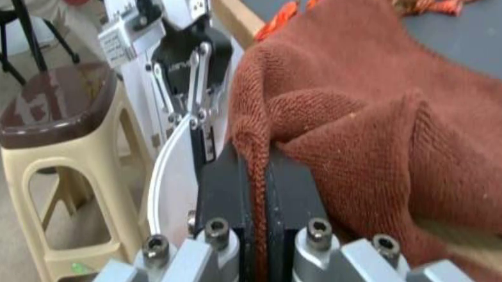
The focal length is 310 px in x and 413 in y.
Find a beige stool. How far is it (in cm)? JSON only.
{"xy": [61, 123], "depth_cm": 79.3}
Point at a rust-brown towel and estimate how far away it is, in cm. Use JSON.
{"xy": [407, 136], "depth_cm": 11.1}
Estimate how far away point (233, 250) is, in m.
0.085
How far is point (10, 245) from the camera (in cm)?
117.8
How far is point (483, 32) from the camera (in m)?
0.247
